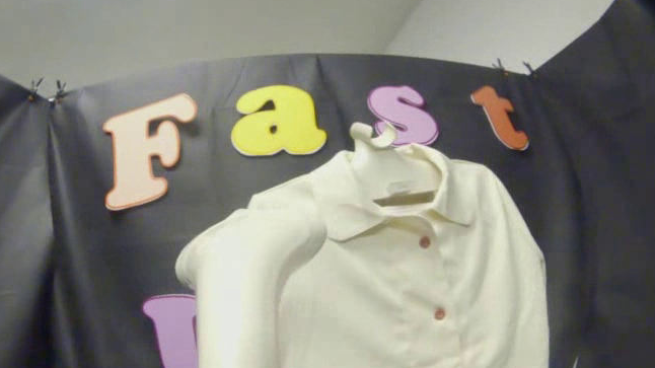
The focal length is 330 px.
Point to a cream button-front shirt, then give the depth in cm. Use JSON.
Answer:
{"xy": [433, 309], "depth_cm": 34.6}

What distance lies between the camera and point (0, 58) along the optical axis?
47.00 inches

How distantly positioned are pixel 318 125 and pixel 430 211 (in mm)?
524

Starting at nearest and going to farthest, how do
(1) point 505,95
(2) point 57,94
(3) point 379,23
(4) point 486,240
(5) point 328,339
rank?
1. (5) point 328,339
2. (4) point 486,240
3. (2) point 57,94
4. (1) point 505,95
5. (3) point 379,23

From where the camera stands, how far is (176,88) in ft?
2.833

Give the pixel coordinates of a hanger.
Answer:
(392, 157)

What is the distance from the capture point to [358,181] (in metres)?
0.408

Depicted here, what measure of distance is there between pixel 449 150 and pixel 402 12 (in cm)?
192.2

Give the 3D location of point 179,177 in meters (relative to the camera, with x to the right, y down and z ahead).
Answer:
(-0.343, -0.025, 0.731)

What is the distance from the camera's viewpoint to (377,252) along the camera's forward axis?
1.206 ft

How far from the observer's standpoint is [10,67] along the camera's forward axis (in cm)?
130.4

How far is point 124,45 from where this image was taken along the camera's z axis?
1.683 m

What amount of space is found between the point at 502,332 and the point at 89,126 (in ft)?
3.494

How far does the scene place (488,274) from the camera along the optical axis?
391mm

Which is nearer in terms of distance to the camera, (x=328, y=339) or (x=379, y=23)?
(x=328, y=339)

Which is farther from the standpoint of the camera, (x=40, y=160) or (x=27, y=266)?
(x=40, y=160)

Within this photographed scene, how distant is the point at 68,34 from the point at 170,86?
1428mm

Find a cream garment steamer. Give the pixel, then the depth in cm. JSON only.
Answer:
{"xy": [245, 350], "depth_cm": 10.1}

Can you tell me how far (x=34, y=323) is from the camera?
43.1 cm

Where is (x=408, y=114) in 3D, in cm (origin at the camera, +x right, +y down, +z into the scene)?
(24.3, -23.9, 94.6)
